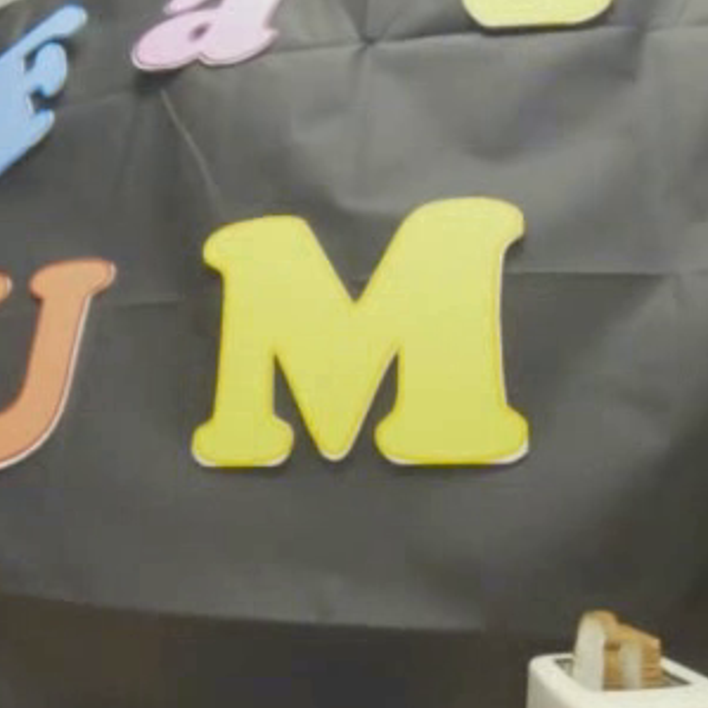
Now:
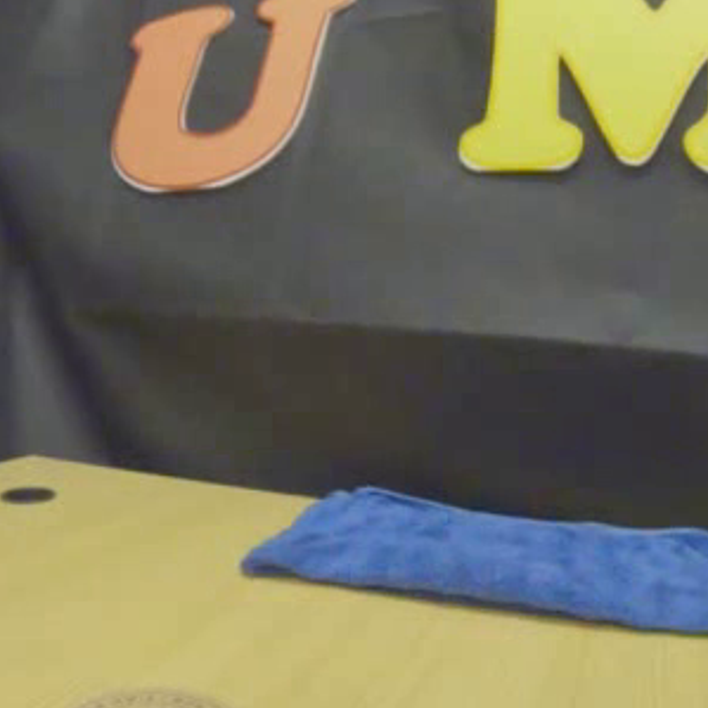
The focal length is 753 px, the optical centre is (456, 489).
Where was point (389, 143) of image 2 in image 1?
[137, 432]
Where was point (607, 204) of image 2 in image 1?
[316, 493]
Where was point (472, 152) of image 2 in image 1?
[202, 449]
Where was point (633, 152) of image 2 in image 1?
[334, 447]
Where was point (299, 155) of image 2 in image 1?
[63, 441]
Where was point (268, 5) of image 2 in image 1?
[40, 280]
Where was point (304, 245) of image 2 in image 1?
[68, 523]
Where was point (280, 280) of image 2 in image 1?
[50, 555]
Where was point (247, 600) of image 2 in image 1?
out of view
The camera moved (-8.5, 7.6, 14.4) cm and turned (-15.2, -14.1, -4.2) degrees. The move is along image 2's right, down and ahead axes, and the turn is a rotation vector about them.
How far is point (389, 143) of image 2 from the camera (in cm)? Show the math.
In image 1: (137, 432)
Lens distortion: too large to triangulate
Estimated depth: about 66.4 cm
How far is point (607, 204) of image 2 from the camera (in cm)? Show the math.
In image 1: (316, 493)
Lens distortion: too large to triangulate
Estimated depth: about 60.0 cm
